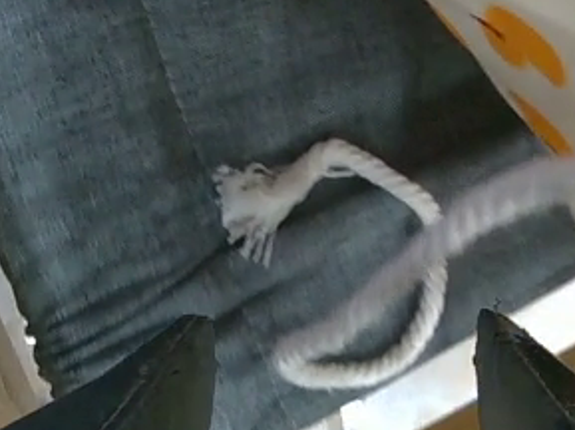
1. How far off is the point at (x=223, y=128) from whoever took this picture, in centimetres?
18.7cm.
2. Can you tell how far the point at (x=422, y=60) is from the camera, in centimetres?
20.8cm.
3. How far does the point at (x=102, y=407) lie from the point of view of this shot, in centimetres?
9.7cm.
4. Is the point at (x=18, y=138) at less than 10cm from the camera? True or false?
False.
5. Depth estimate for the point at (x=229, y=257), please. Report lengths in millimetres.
190mm.
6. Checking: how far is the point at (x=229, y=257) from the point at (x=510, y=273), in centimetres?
9.0cm.
